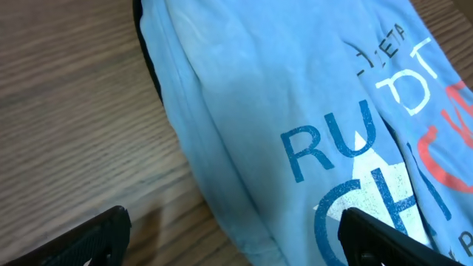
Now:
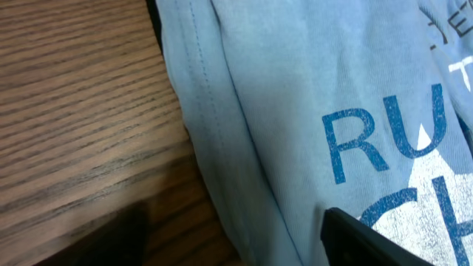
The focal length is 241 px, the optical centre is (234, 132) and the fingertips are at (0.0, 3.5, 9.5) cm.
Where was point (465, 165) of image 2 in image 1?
[395, 157]
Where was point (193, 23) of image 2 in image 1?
[180, 83]
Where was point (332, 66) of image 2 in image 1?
[284, 98]
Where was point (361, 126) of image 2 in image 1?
[310, 138]
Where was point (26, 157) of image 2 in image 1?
[82, 186]
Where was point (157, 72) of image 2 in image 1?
[161, 117]
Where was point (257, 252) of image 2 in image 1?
[243, 237]
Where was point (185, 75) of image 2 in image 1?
[180, 120]
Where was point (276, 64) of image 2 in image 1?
[241, 103]
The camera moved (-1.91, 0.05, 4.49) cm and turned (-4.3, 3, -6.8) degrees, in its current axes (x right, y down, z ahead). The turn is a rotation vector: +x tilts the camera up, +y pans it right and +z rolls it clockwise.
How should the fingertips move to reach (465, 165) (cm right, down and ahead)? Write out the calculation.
In image 1: (395, 157)
Lens distortion: small
Without the rotation = (395, 157) rotated by (4.3, -3, 6.8) degrees = (373, 156)
Shift in x = 373 - 465 = -92 px
Pixels from centre = 373 - 234 = 139 px
Depth = (focal length × move right - pixels from centre × move ahead) / shift = (241 × (-1.91) - 139 × 4.49) / (-92) = (-460.31 - 624.11) / (-92) = -1084.42 / (-92) = 11.8 cm
Right of the camera ≈ 11.5 cm
Down from the camera ≈ 1.6 cm
Offset = (right, down, depth) - fingertips = (11.5, 1.6, 11.8) - (0.0, 3.5, 9.5) = (11.5, -1.9, 2.3) cm
Between the fingers? no
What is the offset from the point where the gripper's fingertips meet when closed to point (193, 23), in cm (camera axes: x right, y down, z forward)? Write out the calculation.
In image 1: (180, 83)
Lens distortion: small
Without the rotation = (180, 83) rotated by (4.3, -3, 6.8) degrees = (173, 56)
Shift in y = 56 - 23 = 33 px
Pixels from centre = 56 - 132 = -76 px
Depth = (focal length × move down - pixels from centre × move ahead) / shift = (241 × 0.05 - (-76) × 4.49) / 33 = (12.05 - (-341.24)) / 33 = 353.29 / 33 = 10.7 cm
Right of the camera = (x - centre x) × depth / focal length = (193 - 234) × 10.7 / 241 = -1.8 cm
Down from the camera = (y - centre y) × depth / focal length = (23 - 132) × 10.7 / 241 = -4.8 cm
Offset = (right, down, depth) - fingertips = (-1.8, -4.8, 10.7) - (0.0, 3.5, 9.5) = (-1.8, -8.3, 1.2) cm
Between the fingers? no
